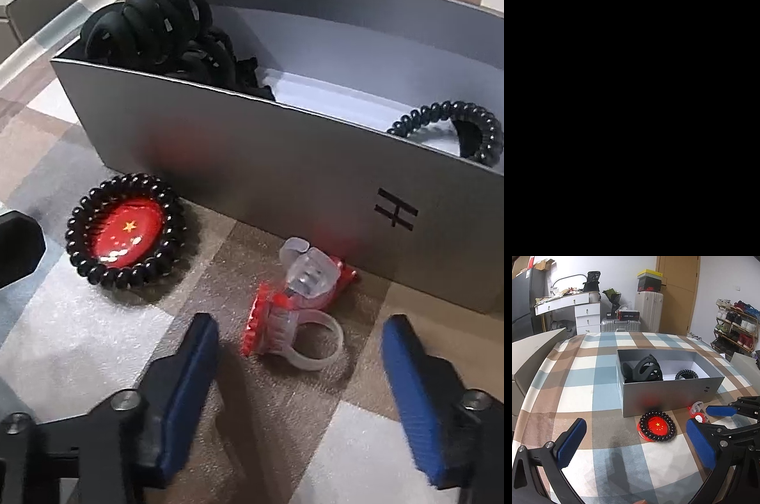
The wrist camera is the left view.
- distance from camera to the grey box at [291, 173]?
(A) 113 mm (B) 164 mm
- (A) 113 mm
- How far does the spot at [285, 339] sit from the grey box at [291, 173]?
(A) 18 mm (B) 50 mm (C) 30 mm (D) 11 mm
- (B) 50 mm
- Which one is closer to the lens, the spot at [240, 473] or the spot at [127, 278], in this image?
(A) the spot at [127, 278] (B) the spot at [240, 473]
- (B) the spot at [240, 473]
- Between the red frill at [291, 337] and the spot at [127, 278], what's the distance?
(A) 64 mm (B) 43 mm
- (A) 64 mm
